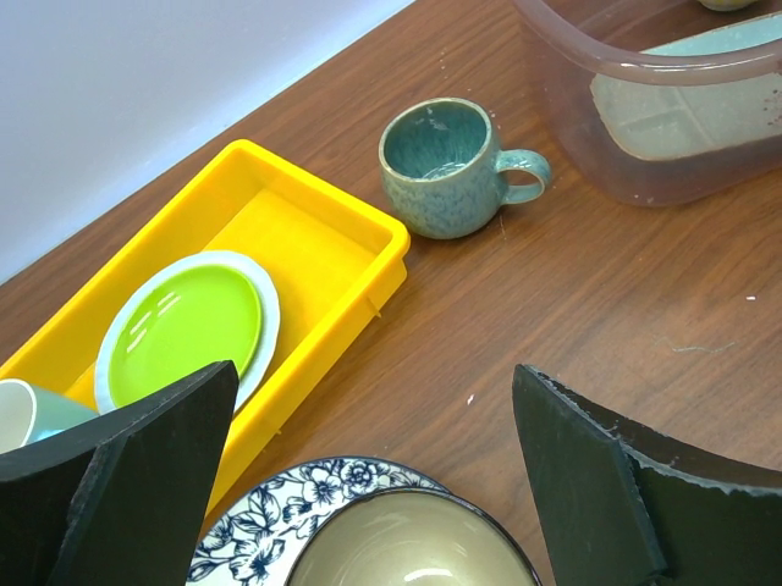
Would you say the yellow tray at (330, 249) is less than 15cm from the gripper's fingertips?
no
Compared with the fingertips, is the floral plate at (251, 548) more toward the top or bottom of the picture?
bottom
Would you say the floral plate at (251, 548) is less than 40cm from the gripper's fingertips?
yes
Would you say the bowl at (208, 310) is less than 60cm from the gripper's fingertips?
yes
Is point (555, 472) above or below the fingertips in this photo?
below
